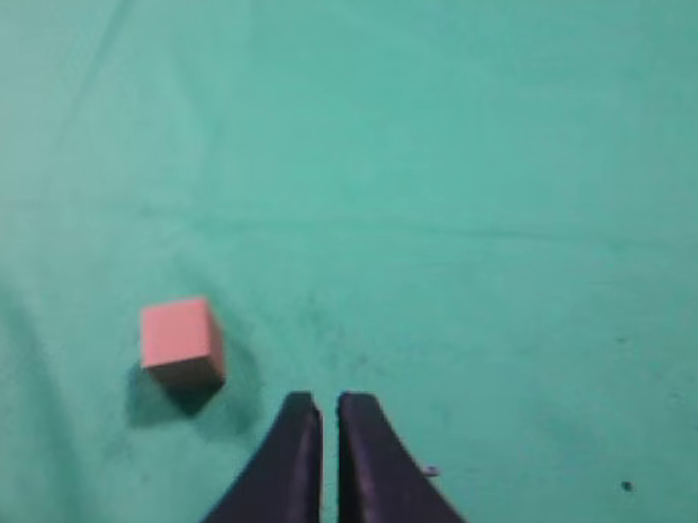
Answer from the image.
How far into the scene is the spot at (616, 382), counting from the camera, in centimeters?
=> 31.8 centimeters.
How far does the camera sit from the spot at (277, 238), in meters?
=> 0.377 meters.
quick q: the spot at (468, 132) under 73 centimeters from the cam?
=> Yes.
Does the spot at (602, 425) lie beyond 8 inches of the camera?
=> Yes.
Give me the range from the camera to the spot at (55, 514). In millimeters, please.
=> 314 millimeters.
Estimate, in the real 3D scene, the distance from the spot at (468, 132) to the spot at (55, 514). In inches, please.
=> 10.8 inches.
